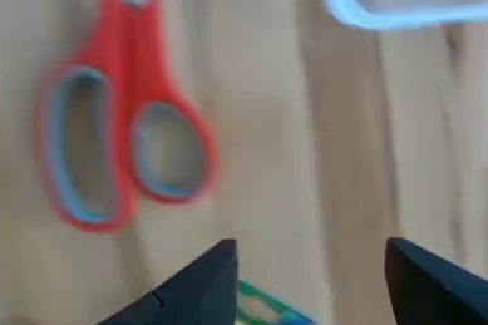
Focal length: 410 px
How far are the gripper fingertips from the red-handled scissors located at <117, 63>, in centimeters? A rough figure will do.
11 cm
